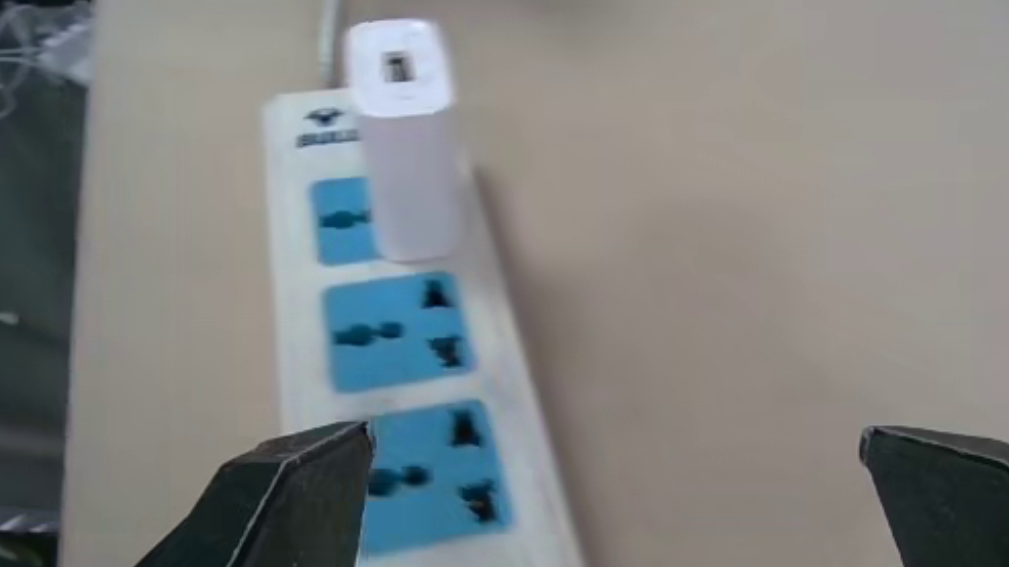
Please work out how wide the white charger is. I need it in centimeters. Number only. 2.2
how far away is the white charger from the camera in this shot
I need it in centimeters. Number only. 18.7
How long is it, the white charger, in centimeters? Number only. 6.0
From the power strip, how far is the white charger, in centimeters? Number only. 6.5
